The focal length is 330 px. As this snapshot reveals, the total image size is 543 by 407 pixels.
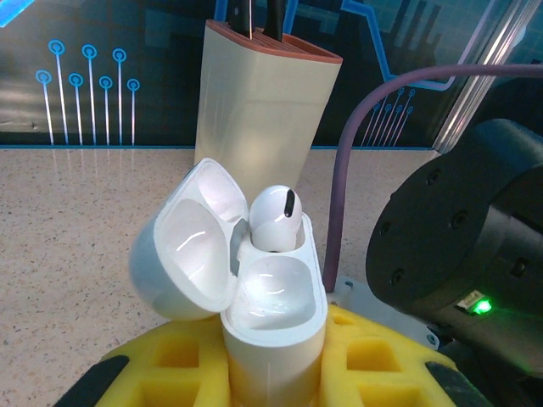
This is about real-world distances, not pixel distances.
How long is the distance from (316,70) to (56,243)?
31.6 centimetres

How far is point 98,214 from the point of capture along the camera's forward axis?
0.367m

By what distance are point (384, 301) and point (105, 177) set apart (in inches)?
16.10

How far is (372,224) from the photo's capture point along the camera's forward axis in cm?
48.6

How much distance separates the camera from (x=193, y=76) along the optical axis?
0.517 metres

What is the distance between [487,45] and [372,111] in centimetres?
32.5

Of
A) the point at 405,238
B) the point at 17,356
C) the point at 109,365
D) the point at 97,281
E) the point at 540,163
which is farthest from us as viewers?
the point at 97,281

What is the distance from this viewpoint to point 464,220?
9.5 cm

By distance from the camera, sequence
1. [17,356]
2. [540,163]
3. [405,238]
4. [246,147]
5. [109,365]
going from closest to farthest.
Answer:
[109,365]
[540,163]
[405,238]
[17,356]
[246,147]

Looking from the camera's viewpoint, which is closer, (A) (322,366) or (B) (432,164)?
(A) (322,366)

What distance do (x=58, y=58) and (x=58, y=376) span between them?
392mm

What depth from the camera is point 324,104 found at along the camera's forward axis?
0.395 meters

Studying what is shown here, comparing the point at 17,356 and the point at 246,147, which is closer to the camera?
the point at 17,356

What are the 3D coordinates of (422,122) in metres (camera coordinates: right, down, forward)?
(0.382, -0.203, 0.828)

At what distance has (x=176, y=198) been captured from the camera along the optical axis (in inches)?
2.85

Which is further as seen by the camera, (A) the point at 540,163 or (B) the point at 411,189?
(B) the point at 411,189

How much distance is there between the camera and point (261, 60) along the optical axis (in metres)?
0.316

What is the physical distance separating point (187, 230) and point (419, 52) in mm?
774

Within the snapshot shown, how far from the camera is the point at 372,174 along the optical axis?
24.93 inches

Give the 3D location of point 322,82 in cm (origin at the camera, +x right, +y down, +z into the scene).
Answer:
(5.7, -13.3, 36.5)

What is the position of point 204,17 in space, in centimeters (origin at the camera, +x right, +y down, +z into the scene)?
(-9.8, -26.9, 47.4)

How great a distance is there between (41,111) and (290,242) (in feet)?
1.657

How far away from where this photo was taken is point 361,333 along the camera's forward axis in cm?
7.0
